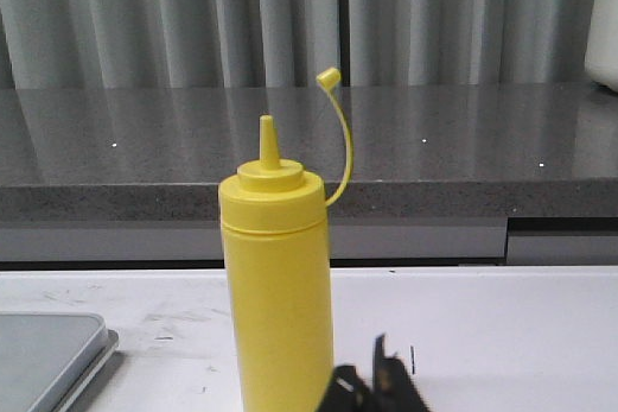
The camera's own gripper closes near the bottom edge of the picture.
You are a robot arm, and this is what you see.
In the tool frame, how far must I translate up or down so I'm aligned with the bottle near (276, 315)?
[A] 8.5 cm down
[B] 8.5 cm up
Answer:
A
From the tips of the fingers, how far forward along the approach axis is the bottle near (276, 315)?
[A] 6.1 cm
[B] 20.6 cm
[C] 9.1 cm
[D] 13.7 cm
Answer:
B
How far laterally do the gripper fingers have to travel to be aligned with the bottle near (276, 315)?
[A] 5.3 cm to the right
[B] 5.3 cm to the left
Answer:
B
